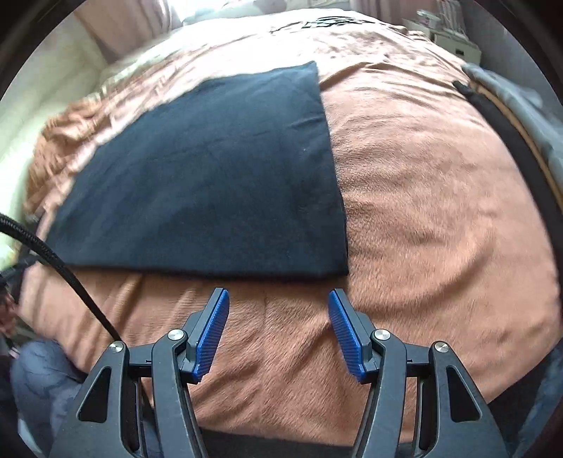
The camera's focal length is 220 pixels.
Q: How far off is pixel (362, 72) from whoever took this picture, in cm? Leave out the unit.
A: 33.3
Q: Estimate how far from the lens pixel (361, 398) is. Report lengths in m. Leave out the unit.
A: 0.129
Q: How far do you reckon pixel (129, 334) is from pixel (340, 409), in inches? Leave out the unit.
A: 8.4
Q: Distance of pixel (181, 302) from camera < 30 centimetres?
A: Yes
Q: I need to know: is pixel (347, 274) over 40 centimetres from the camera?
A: No
